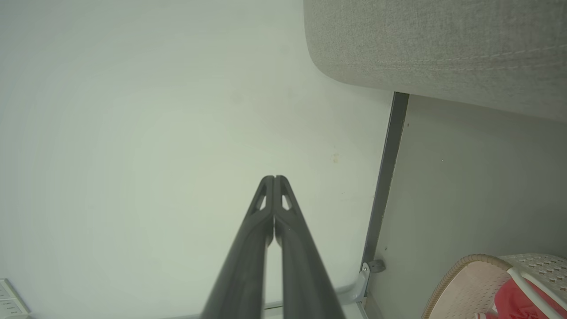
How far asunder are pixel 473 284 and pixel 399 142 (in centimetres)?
42.2

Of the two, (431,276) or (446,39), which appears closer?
(446,39)

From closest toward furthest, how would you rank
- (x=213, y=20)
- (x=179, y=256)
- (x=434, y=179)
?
(x=213, y=20), (x=434, y=179), (x=179, y=256)

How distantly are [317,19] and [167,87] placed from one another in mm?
359

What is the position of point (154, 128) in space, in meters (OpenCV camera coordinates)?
(-0.315, -0.121, 0.527)

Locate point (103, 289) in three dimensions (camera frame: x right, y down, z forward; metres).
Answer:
(-0.612, 0.371, 0.711)

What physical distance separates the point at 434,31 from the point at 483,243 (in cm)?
50.1

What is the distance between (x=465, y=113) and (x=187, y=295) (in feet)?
3.326

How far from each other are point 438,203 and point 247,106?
1.791 ft

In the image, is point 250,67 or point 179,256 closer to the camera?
point 250,67

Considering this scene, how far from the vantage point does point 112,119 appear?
493mm

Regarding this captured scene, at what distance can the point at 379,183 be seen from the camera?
74.4 centimetres

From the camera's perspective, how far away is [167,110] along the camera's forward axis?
0.516 m

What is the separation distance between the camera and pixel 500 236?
0.418 m

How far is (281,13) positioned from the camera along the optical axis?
1.555 feet

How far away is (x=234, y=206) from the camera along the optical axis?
2.237 feet

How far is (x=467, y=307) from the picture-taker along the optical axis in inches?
17.11

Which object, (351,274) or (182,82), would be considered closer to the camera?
(182,82)

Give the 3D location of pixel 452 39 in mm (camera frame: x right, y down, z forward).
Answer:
(110, -92, 140)

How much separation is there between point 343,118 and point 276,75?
22.0cm

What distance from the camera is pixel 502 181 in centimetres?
40.6

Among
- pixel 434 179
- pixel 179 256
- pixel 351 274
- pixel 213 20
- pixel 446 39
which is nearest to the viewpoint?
pixel 446 39

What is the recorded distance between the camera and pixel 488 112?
41.9 cm
